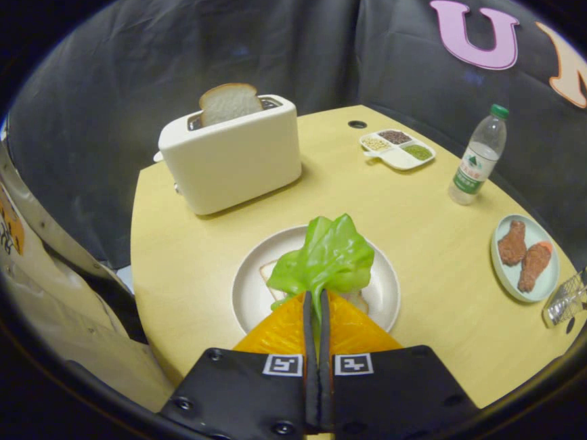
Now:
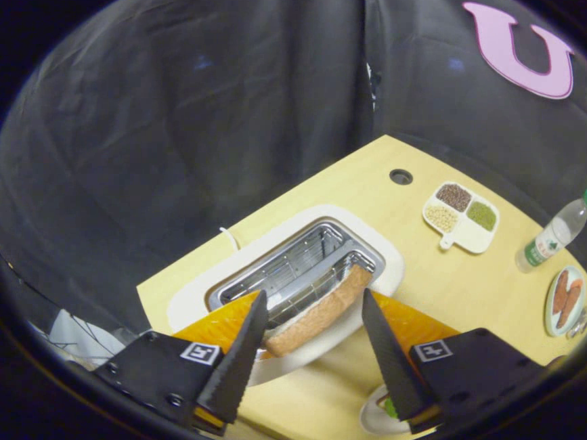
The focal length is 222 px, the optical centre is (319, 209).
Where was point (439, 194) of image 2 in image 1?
[380, 133]
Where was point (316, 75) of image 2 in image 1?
[313, 58]
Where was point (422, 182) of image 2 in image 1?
[373, 128]
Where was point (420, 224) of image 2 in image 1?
[357, 146]
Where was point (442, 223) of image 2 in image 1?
[373, 146]
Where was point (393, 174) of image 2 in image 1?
[351, 123]
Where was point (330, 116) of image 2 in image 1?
[320, 88]
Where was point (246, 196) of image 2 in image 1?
hidden
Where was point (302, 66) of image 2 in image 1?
[304, 50]
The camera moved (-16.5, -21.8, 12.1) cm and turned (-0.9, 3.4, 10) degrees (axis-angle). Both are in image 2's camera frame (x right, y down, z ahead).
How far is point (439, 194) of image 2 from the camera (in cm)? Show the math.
In image 1: (380, 133)
Lens distortion: too large to triangulate
Estimated depth ≈ 41.4 cm
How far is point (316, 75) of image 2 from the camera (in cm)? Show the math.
In image 1: (313, 58)
Lens distortion: too large to triangulate
Estimated depth ≈ 50.6 cm
